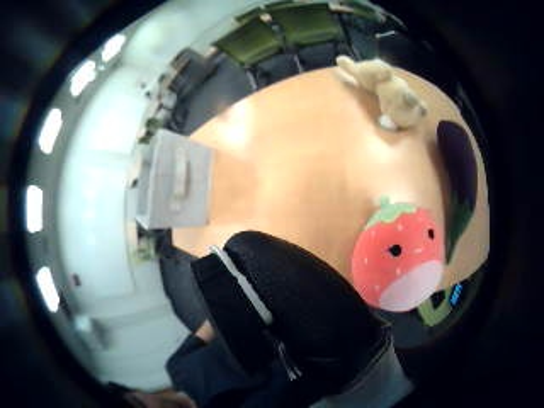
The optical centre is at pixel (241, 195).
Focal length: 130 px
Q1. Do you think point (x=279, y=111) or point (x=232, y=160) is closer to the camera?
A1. Point (x=279, y=111)

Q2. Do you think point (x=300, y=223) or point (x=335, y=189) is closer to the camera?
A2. Point (x=335, y=189)

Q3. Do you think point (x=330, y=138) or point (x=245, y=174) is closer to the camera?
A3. Point (x=330, y=138)

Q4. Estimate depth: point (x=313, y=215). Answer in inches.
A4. 8.1 inches

